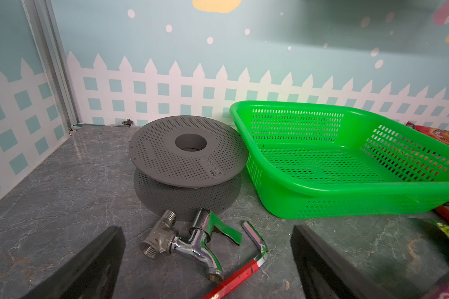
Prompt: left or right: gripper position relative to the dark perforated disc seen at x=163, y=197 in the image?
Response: right

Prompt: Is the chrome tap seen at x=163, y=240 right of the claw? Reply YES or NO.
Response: NO.

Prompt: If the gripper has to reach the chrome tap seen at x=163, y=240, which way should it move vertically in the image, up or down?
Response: down

